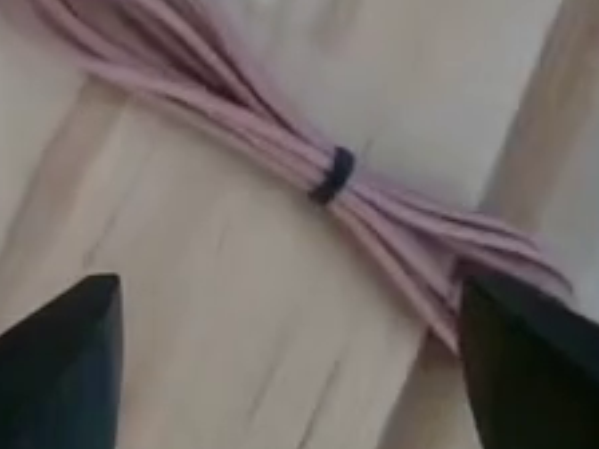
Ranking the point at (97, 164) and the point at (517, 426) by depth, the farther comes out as the point at (97, 164).
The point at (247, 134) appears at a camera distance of 18.9 centimeters.
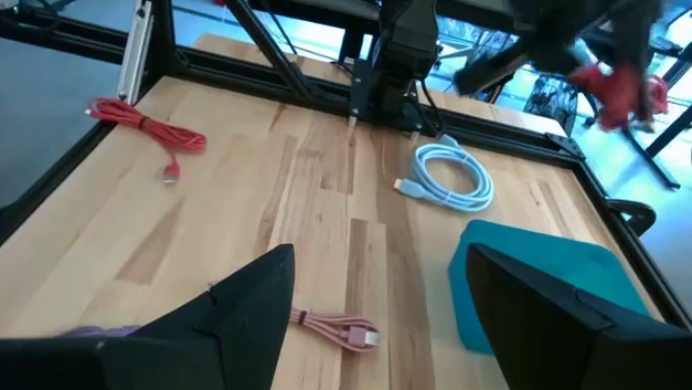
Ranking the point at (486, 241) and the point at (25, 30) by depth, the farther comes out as the point at (25, 30).
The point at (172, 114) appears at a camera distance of 50.1 centimeters.
